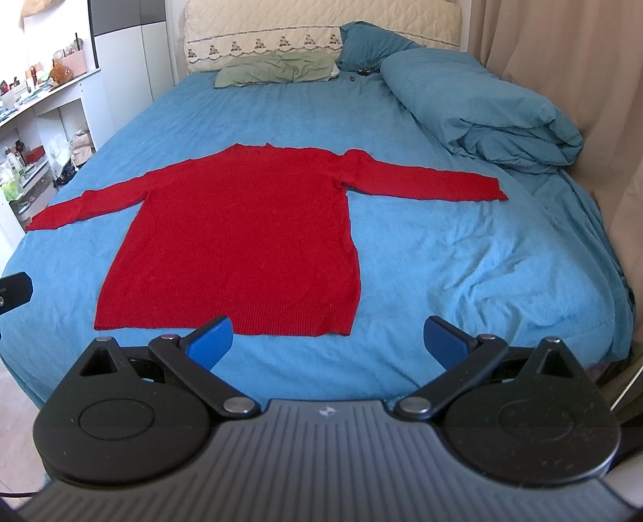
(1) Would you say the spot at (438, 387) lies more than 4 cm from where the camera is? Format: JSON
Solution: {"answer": true}
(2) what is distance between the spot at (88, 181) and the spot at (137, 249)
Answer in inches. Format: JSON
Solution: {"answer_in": 19.8}
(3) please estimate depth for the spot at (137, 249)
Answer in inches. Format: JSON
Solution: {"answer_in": 18.8}
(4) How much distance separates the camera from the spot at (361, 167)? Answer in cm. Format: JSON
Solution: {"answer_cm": 67.7}
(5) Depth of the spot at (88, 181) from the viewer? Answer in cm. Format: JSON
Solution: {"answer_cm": 69.4}
